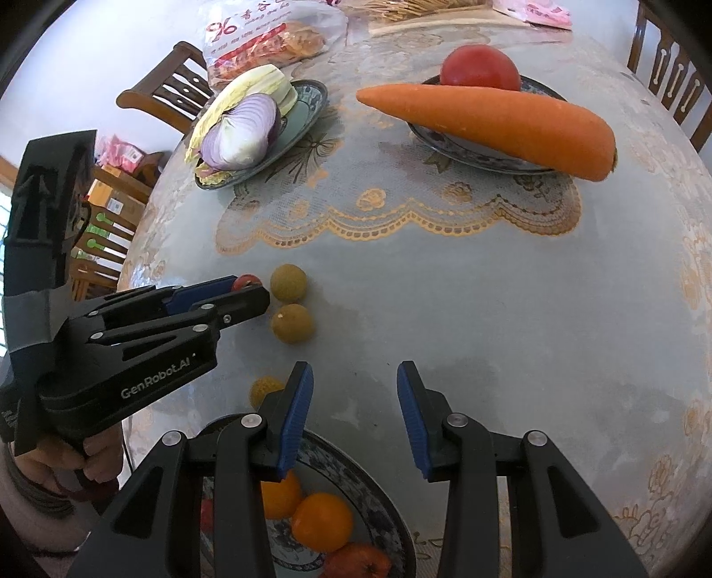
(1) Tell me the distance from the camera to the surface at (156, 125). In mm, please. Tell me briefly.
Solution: Around 991 mm.
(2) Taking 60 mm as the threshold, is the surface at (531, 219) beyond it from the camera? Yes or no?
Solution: Yes.
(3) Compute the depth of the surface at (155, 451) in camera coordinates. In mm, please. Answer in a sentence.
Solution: It's roughly 54 mm from the lens.
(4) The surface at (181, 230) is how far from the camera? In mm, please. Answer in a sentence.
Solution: Its depth is about 262 mm.
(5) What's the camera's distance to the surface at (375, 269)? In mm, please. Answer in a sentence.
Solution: The camera is 165 mm from the surface at (375, 269).
